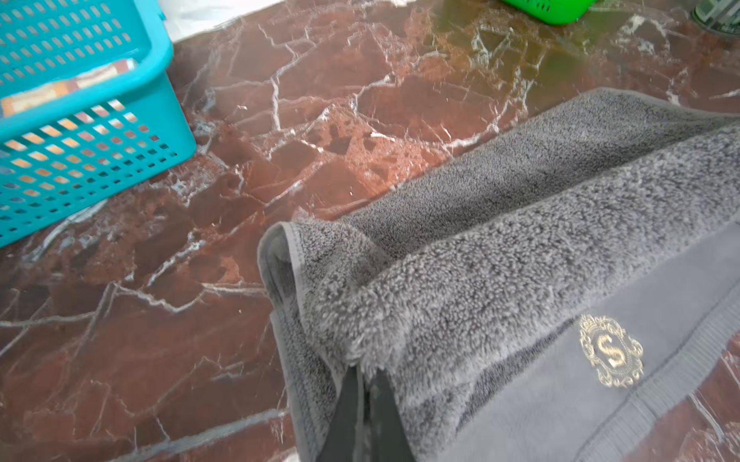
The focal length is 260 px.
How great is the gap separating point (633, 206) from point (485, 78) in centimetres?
24.3

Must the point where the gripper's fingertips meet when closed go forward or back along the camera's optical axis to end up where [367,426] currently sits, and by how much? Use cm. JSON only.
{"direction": "back", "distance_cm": 2.1}

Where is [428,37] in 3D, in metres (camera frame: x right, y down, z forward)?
(0.082, -0.247, 0.356)

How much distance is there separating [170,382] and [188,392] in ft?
0.054

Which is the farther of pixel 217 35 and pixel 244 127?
pixel 217 35

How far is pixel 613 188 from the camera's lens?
0.153 meters

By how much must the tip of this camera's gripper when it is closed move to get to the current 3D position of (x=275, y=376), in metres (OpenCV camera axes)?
(-0.071, 0.055, 0.105)

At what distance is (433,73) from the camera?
1.081ft

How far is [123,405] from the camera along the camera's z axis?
0.630 feet

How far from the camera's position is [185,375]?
0.655ft

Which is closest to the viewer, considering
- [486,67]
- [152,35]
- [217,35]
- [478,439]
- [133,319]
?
[478,439]

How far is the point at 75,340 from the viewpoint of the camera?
20.9cm

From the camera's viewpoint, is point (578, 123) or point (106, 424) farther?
point (578, 123)

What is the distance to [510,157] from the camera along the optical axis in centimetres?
26.1

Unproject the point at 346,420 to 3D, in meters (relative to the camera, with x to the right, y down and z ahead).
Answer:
(-0.006, 0.046, 0.067)

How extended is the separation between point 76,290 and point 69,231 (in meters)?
0.060

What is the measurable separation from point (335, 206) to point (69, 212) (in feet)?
0.815

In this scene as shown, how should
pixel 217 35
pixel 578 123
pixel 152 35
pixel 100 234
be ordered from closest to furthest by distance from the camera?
pixel 152 35 < pixel 100 234 < pixel 578 123 < pixel 217 35

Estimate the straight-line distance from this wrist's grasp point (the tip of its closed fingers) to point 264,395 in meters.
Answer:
0.143

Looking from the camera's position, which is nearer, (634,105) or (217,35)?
(634,105)

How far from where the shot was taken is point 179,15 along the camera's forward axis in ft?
1.211

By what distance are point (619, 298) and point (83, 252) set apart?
464 millimetres

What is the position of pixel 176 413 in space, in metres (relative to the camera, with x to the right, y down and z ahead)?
(-0.141, 0.126, 0.190)

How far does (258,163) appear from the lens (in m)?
0.276

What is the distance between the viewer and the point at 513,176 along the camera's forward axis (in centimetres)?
24.9

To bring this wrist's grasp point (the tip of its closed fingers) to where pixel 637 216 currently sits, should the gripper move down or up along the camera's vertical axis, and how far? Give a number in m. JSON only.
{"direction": "up", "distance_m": 0.058}

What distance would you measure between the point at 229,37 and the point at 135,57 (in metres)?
0.118
